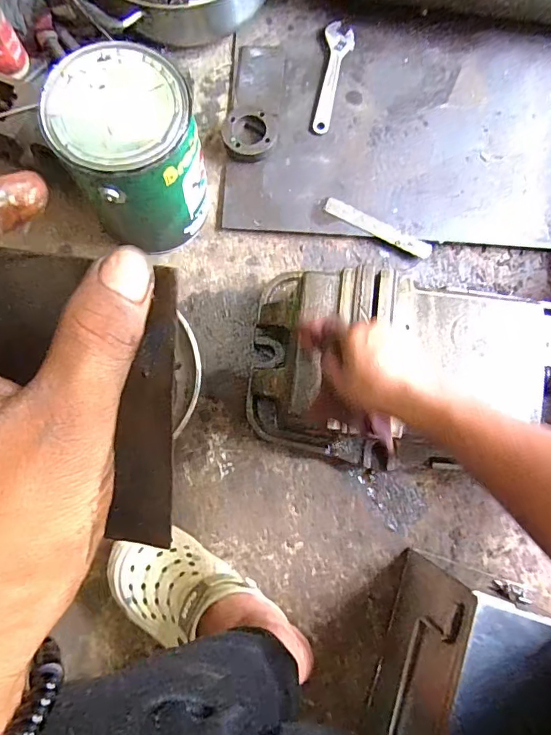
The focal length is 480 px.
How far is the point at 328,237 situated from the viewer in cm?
73.8

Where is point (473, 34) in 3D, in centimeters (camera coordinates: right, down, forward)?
(34.1, -57.4, 82.4)

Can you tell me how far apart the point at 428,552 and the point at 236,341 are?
394 mm

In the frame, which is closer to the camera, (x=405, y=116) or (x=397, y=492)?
(x=397, y=492)

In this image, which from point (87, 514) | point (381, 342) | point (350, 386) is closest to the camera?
point (87, 514)

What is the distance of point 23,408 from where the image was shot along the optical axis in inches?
4.55

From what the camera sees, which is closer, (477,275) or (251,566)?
(251,566)

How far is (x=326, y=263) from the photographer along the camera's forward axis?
2.386 feet

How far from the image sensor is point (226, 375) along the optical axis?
2.270ft

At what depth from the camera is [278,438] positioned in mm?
645

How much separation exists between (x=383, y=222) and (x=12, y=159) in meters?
0.563

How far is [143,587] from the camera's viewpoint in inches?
23.14

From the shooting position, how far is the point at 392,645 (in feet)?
2.068

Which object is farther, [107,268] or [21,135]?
[21,135]

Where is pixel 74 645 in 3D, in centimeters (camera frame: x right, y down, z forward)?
(-26.9, 37.1, 64.0)

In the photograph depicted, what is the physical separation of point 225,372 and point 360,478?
242 millimetres

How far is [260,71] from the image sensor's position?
0.791 metres

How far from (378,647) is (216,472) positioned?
1.035ft

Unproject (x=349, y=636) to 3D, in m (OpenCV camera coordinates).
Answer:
(0.099, 0.357, 0.636)

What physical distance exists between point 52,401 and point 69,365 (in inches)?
0.40

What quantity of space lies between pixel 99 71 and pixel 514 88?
668 mm

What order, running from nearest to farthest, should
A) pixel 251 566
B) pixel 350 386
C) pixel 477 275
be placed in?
pixel 350 386
pixel 251 566
pixel 477 275

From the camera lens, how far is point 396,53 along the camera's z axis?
2.662ft
